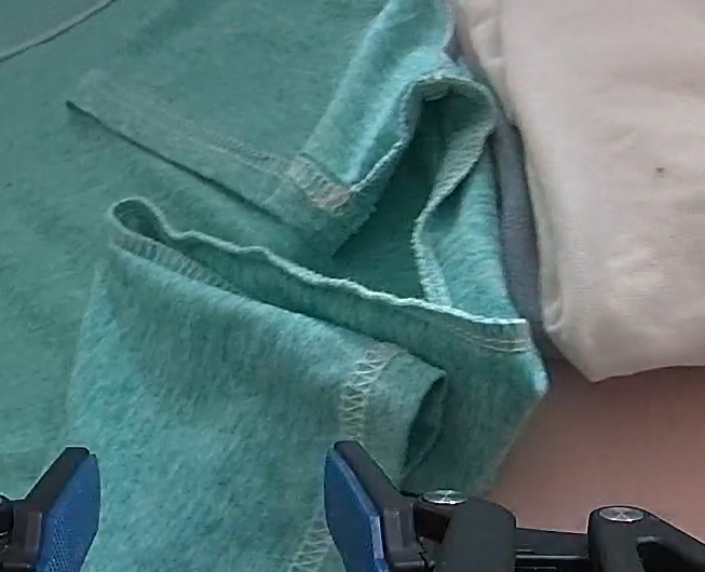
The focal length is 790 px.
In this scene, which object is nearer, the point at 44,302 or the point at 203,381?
the point at 203,381

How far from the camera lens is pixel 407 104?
220mm

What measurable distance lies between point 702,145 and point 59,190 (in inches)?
9.09

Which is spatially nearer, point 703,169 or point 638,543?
point 638,543

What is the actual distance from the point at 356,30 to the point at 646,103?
127mm

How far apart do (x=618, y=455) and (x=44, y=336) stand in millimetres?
188

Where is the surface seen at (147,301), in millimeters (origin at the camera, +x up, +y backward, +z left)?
(-5, -221, 57)

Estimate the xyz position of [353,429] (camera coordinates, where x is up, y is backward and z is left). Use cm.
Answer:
(-3.3, -18.5, -0.1)

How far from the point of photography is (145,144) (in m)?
0.29

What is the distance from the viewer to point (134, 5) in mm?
344

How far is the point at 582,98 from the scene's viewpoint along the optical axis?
0.19 m

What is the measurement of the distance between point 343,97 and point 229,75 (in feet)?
0.24

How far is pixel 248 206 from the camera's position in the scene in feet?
0.85

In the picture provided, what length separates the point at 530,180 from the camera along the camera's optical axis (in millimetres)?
197

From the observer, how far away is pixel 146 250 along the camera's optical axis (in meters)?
0.23

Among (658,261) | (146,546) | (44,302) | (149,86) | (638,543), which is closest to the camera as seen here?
(638,543)

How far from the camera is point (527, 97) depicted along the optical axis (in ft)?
0.65

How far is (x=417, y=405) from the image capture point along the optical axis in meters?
0.17

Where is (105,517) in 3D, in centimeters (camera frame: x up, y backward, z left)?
(-6.1, -19.8, 6.3)

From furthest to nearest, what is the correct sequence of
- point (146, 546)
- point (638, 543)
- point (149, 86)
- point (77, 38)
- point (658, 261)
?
point (77, 38) > point (149, 86) > point (146, 546) > point (658, 261) > point (638, 543)

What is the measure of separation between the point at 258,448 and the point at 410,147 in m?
0.10

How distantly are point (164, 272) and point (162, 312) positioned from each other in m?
0.01
